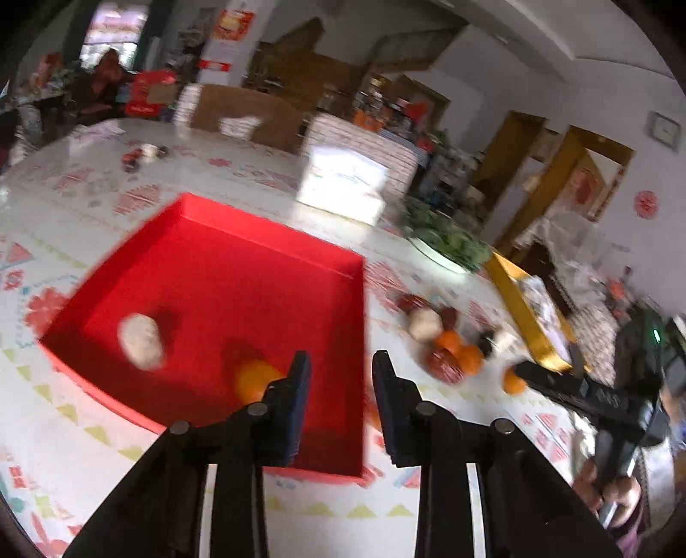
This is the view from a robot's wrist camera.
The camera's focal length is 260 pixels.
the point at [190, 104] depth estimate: 636 millimeters
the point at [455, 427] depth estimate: 65 millimeters
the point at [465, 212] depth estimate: 3318 millimeters
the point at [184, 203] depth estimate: 258 millimeters
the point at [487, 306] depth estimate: 428 millimeters
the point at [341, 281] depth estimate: 299 millimeters
